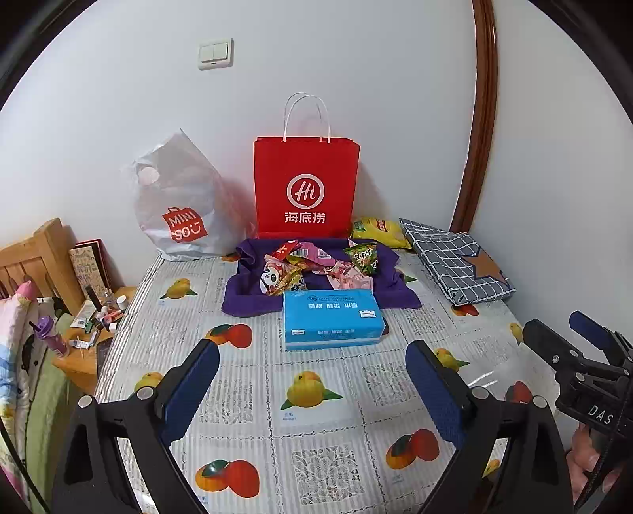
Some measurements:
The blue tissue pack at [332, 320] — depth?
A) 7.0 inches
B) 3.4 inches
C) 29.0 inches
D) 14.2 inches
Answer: D) 14.2 inches
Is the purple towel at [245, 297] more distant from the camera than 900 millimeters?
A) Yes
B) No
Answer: B) No
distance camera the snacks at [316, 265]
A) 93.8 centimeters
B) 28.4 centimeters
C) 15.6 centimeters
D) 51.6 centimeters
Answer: D) 51.6 centimeters
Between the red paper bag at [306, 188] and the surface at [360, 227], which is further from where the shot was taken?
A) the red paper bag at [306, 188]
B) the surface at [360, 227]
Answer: B) the surface at [360, 227]
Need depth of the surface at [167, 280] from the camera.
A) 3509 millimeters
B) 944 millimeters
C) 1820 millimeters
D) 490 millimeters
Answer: D) 490 millimeters
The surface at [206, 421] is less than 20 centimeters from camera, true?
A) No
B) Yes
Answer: A) No
